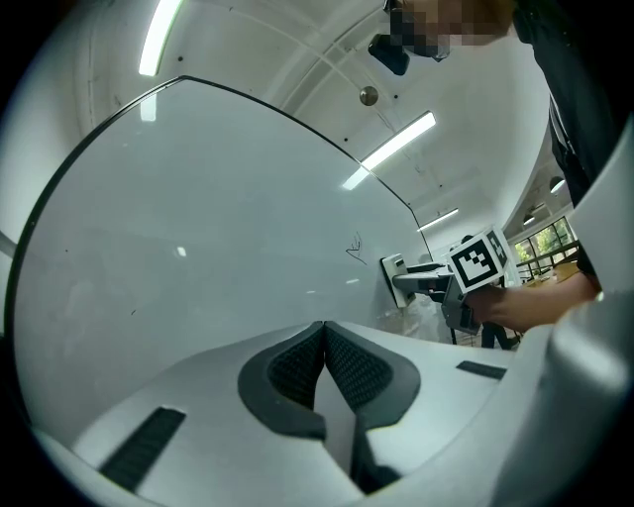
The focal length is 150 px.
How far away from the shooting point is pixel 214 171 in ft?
0.505

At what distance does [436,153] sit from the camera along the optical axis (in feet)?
7.786

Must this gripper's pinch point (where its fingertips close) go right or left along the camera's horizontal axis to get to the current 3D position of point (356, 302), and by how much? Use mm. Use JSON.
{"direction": "right", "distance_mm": 51}

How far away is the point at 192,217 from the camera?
0.123 metres

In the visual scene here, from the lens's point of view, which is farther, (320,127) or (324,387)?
(320,127)

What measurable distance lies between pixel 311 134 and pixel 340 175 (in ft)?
0.552

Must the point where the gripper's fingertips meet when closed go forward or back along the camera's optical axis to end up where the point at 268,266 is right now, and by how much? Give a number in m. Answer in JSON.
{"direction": "forward", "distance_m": 0.047}

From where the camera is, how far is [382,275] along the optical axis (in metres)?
0.299

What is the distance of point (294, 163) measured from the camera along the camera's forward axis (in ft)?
0.863

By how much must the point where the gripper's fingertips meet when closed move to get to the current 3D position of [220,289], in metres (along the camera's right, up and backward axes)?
(-0.096, 0.019, -0.009)

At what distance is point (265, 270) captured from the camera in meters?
0.153

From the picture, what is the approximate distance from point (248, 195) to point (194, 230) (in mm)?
80

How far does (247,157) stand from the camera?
0.641ft

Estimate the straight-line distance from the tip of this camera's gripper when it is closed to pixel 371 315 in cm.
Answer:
15.7

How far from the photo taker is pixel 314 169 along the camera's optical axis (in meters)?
0.298

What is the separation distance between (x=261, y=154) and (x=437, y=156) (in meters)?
4.001

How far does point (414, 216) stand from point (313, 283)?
3.197 ft

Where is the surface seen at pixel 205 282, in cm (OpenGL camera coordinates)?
(-9.9, -2.8, -11.3)

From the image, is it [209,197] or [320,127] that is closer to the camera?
[209,197]

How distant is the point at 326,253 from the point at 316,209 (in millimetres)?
81

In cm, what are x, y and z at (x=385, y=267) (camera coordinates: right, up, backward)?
(14.4, -3.6, -30.0)

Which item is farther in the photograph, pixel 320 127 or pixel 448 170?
pixel 448 170

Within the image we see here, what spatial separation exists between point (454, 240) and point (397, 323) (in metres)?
5.446

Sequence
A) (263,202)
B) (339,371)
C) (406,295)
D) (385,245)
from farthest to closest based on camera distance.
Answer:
(385,245)
(406,295)
(263,202)
(339,371)

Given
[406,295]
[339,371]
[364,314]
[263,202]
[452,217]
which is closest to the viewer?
[339,371]

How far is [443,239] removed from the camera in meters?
4.007

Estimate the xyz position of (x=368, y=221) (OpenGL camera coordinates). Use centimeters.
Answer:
(12.4, 7.4, -35.6)
